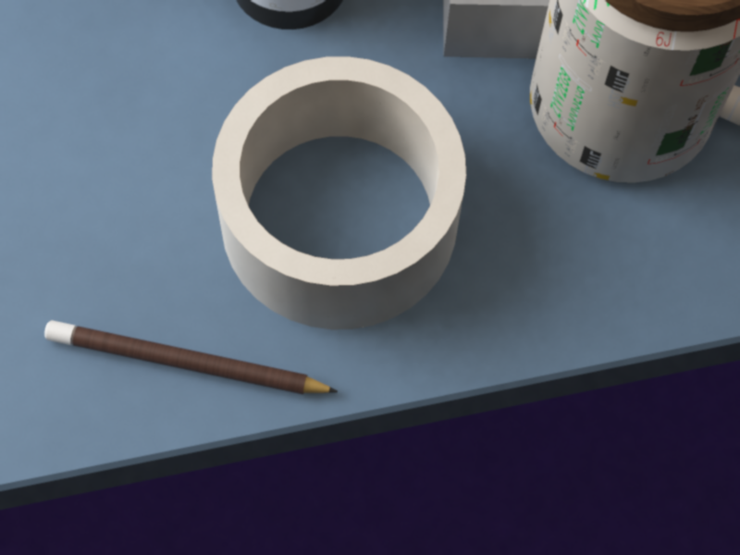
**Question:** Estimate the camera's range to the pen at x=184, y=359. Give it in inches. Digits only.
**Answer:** 24

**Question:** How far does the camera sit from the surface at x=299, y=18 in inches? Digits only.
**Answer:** 26

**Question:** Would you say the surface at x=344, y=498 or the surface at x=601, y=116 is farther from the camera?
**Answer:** surface at x=344, y=498

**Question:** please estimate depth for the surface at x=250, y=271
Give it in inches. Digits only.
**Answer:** 23

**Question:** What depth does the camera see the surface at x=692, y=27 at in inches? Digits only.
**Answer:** 21

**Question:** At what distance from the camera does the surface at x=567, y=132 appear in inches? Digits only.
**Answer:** 24

